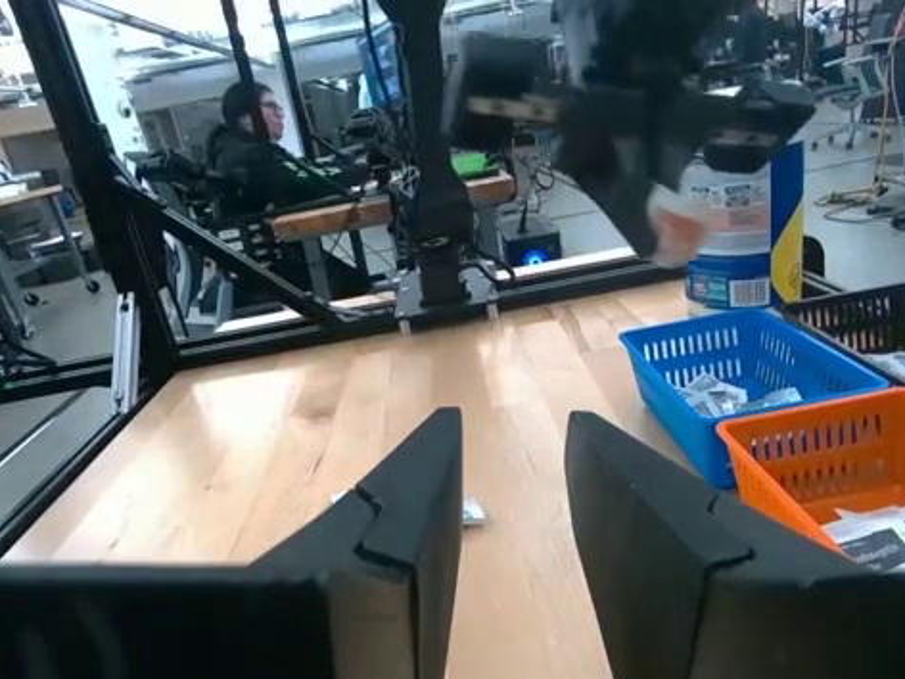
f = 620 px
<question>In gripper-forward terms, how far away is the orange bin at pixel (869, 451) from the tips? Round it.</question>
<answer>approximately 22 cm</answer>
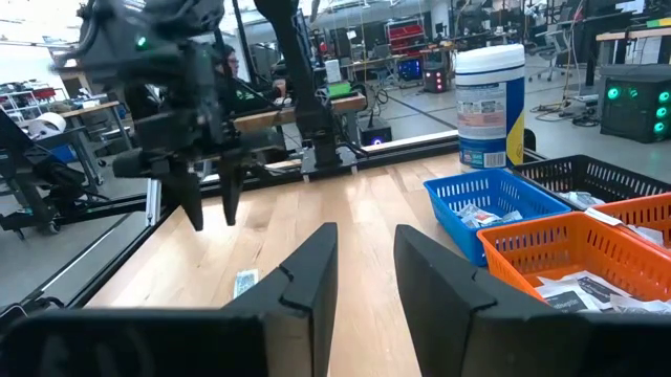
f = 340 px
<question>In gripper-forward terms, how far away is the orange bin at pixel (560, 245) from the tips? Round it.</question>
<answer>approximately 22 cm</answer>
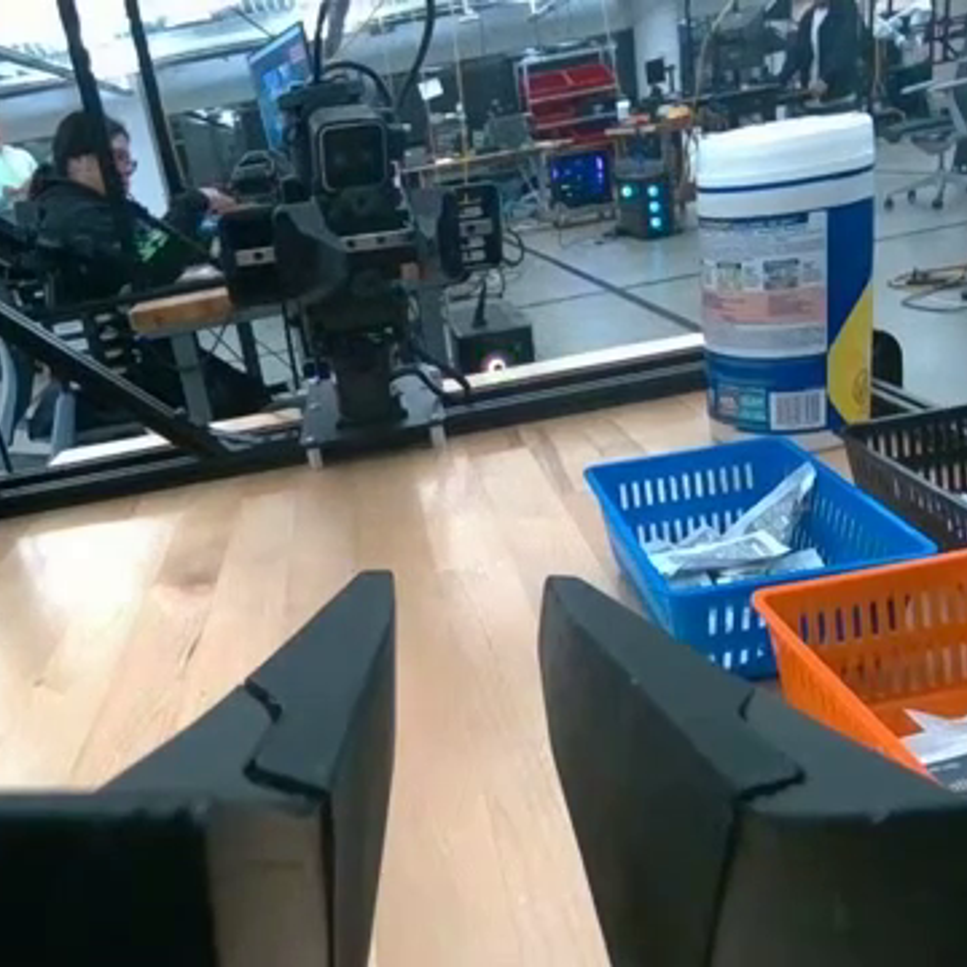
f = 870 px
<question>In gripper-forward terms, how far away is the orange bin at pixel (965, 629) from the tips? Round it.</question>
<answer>approximately 22 cm</answer>
